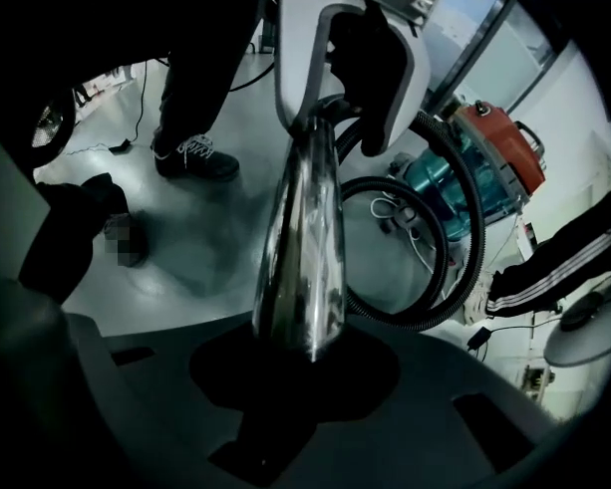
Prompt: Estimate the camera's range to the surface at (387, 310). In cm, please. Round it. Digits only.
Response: 38

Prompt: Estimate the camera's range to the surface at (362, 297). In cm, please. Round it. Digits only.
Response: 37

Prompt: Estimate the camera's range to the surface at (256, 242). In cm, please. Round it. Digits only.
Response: 36

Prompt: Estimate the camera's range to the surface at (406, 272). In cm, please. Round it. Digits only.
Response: 43

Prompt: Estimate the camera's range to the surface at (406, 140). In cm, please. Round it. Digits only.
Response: 74

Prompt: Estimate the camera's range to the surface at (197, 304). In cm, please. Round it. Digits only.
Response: 29

